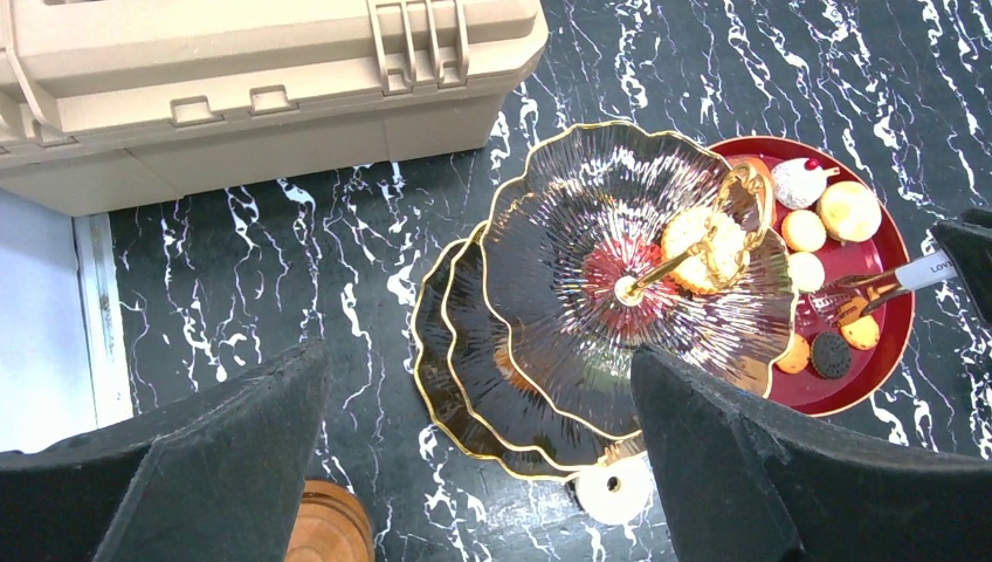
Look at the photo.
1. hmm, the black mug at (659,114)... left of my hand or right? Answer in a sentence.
I don't see a black mug.
2. how far left or right do the fingers have to go to be in line with the three-tier stand at (562,223)
Answer in a sentence.
That's 4.1 centimeters to the right.
